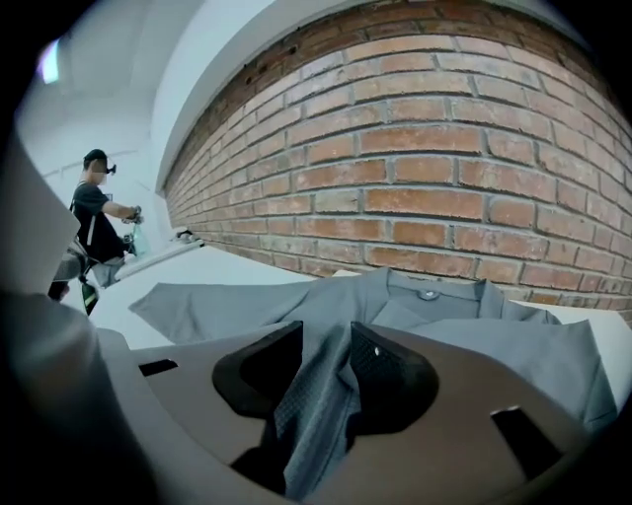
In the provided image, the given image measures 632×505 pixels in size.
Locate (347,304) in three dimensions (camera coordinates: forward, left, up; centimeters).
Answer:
(20.4, -3.3, -7.4)

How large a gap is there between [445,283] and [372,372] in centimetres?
24.1

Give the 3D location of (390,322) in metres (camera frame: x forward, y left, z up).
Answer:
(0.166, -0.082, -0.087)

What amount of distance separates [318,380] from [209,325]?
0.667 feet

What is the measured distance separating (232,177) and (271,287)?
1.559ft

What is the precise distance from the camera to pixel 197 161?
611mm

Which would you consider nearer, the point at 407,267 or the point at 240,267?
the point at 407,267

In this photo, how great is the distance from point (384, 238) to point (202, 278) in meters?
0.492

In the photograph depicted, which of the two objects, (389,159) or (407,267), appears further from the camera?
(407,267)

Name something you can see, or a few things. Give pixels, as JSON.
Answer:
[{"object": "person", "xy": [93, 232]}]

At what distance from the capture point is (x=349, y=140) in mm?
263

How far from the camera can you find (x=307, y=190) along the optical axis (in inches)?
13.81

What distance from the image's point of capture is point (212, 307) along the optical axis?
240mm

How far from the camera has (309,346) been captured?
145 mm

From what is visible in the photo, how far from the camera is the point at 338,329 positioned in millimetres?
162

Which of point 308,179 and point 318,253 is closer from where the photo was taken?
point 308,179

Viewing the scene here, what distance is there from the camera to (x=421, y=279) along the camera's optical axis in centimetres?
28.7

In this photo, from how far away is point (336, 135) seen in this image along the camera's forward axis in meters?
0.270
